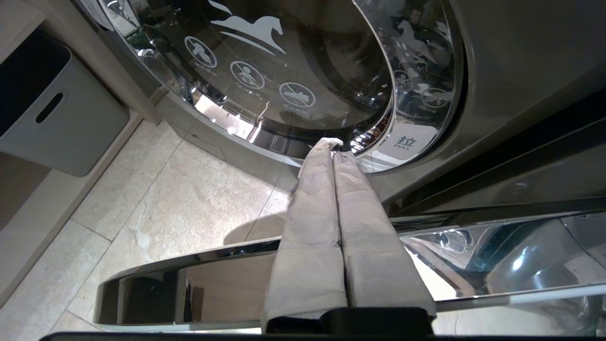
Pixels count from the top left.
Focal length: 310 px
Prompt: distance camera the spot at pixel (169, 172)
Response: Looks like 96.8 centimetres.

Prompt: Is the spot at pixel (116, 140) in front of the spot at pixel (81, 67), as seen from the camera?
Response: Nope.

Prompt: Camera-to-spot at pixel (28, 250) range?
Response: I'd say 84.5 centimetres.

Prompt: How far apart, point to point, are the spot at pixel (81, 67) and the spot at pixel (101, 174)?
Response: Roughly 38.3 centimetres.

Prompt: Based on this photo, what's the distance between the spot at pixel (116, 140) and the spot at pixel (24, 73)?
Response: Best guess: 33.1 centimetres.

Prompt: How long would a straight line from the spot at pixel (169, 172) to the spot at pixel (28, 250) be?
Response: It comes to 42.4 centimetres.

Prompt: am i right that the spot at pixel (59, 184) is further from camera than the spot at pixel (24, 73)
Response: Yep.

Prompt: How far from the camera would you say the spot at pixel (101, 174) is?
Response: Estimated at 95.8 centimetres.

